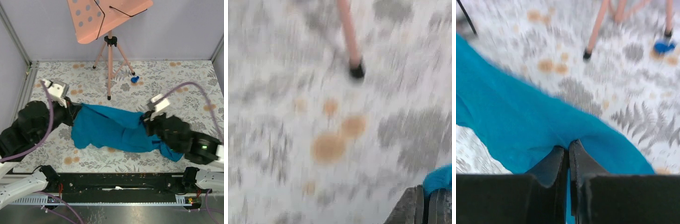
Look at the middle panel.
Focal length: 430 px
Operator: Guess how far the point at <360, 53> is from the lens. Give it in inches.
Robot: Close to 23.1 in.
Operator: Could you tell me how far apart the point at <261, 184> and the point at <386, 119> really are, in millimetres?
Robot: Roughly 164 mm in a straight line.
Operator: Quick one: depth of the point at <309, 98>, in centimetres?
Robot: About 55.8 cm.
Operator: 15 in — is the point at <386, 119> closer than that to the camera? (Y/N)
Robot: N
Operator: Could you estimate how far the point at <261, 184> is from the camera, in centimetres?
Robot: Around 50.8 cm.
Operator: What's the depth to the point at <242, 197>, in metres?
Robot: Maybe 0.501 m.
